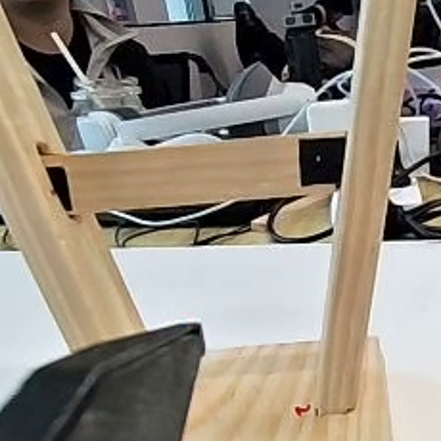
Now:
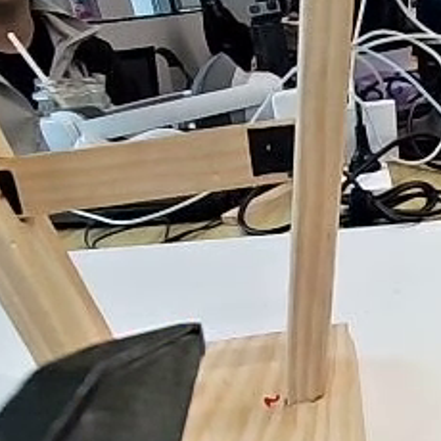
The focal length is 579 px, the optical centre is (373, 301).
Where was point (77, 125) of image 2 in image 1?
[114, 126]
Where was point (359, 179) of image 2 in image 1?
[391, 193]
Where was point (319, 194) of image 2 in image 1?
[366, 207]
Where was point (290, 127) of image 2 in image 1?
[341, 139]
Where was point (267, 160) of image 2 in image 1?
[316, 170]
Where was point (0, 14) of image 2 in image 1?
[41, 12]
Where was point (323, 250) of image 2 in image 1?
[365, 262]
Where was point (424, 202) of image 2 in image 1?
out of view
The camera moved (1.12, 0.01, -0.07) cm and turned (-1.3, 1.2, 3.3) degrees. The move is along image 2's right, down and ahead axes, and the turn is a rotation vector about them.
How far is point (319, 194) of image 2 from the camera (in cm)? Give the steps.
Match in image 1: (366, 207)
Lens distortion: small
Corrected for the turn = (366, 207) rotated by (1.3, -1.2, -3.3) degrees = (348, 194)
Parallax in x = 348 - 319 = 29 px
Pixels from centre = 348 - 373 = -25 px
Depth = (focal length * move right - pixels from centre * move ahead) / parallax = (579 * 1.12 - (-25) * (-0.07)) / 29 = (648.48 - 1.75) / 29 = 646.73 / 29 = 22.3 cm
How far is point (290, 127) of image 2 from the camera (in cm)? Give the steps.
Match in image 1: (341, 139)
Lens distortion: small
Corrected for the turn = (341, 139) rotated by (1.3, -1.2, -3.3) degrees = (319, 127)
Parallax in x = 319 - 290 = 29 px
Pixels from centre = 319 - 373 = -54 px
Depth = (focal length * move right - pixels from centre * move ahead) / parallax = (579 * 1.12 - (-54) * (-0.07)) / 29 = (648.48 - 3.78) / 29 = 644.7 / 29 = 22.2 cm
